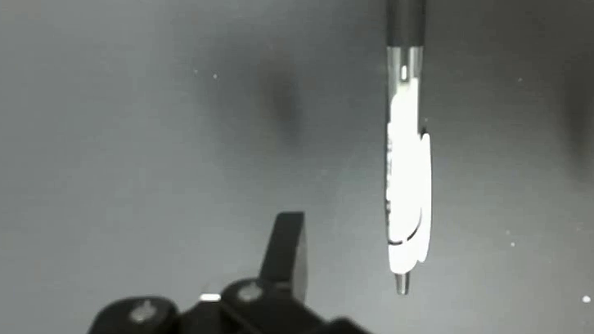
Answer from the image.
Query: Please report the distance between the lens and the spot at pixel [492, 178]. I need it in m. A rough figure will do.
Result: 0.20
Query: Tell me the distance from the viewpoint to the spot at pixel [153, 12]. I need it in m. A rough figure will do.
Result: 0.19
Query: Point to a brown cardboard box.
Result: not visible
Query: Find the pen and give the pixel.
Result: [406, 170]
